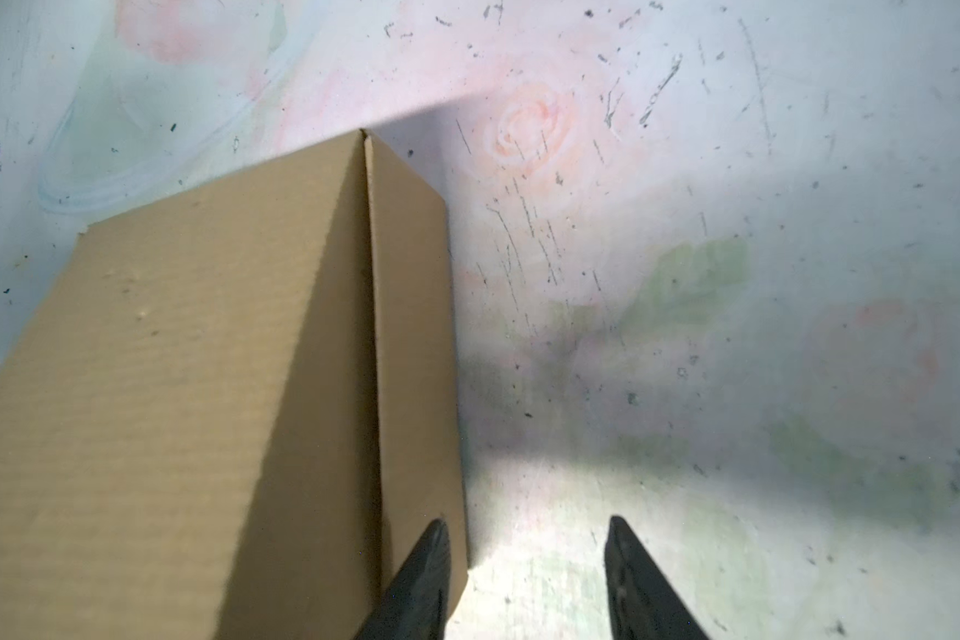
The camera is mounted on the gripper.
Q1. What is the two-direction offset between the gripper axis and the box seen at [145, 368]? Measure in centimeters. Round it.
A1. 11 centimeters to the left; 3 centimeters up

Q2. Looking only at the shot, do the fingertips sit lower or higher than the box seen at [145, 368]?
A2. lower

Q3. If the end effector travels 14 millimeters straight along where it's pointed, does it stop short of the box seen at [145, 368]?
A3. yes

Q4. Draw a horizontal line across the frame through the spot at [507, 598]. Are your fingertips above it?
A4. yes

